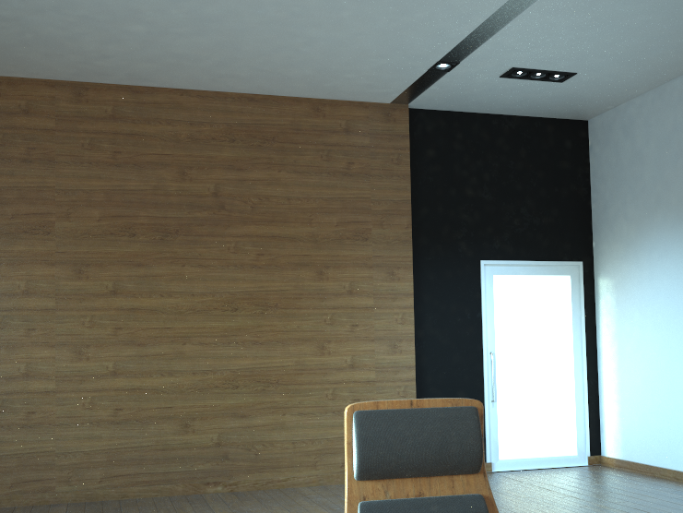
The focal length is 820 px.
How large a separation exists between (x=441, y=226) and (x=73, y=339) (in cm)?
373

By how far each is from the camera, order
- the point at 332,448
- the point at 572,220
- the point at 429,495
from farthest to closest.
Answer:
the point at 572,220, the point at 332,448, the point at 429,495

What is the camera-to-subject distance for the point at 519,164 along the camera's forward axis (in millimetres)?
8700

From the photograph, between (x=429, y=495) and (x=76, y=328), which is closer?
(x=429, y=495)

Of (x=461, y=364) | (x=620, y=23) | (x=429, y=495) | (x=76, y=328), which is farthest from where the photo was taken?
(x=461, y=364)

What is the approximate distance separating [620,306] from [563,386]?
1.02 m

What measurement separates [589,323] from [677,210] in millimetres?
1670

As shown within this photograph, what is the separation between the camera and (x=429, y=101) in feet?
27.0

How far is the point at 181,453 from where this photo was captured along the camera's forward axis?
726 centimetres

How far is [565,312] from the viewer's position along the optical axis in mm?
8689

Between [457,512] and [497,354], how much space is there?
21.0 feet

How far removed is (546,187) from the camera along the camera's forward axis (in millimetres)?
8758

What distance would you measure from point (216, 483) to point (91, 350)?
163cm

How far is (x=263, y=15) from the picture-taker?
6.06 m

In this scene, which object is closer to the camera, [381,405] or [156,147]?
[381,405]

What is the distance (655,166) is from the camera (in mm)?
7893

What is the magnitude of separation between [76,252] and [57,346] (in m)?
0.84

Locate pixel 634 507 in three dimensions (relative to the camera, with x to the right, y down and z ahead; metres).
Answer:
(2.29, 1.95, 6.28)

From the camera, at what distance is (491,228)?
8525 millimetres

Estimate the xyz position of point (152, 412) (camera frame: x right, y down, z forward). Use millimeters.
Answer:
(-1691, 1398, 7237)

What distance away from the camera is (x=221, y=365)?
7461mm

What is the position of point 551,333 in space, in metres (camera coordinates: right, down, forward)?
(2.22, 0.82, 8.61)

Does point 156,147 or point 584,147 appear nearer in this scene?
point 156,147
